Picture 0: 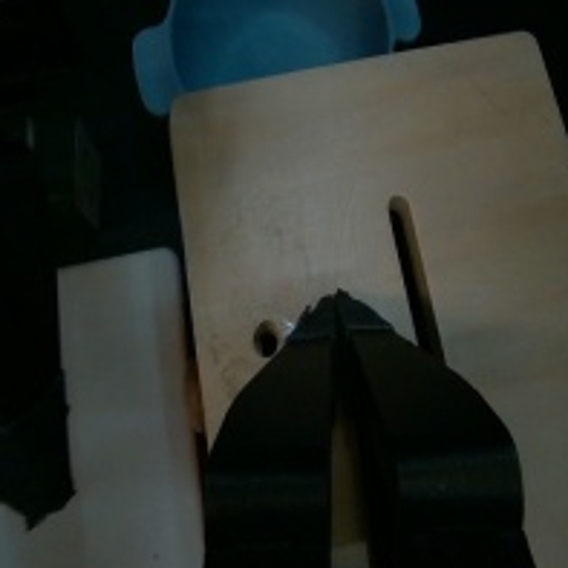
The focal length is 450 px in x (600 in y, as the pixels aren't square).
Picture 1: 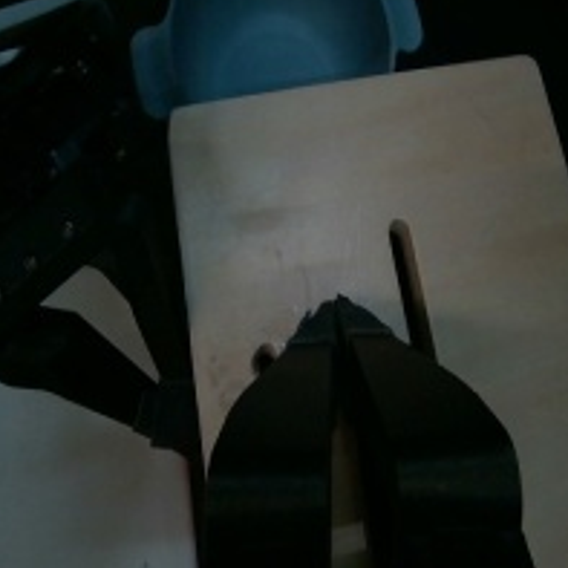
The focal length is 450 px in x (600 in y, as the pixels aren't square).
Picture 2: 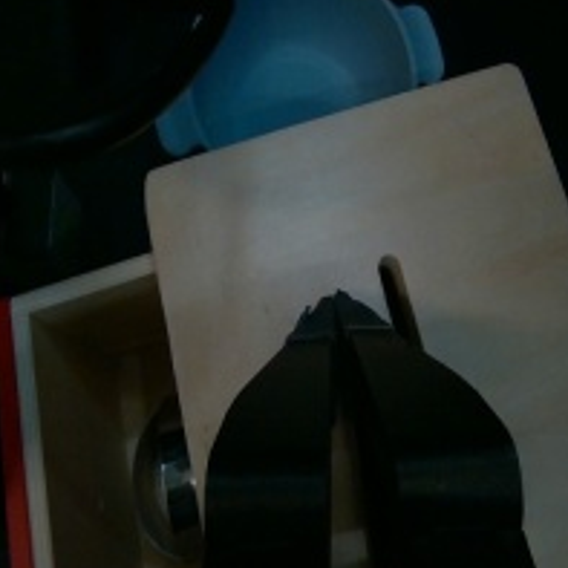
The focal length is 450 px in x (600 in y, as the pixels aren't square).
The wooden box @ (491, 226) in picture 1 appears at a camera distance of 15.6 cm.
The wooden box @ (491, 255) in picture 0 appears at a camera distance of 14.7 cm.
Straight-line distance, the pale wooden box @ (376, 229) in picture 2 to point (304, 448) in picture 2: 8.8 cm.
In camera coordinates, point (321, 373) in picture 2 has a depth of 9.7 cm.
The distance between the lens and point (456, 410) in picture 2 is 8.0 cm.
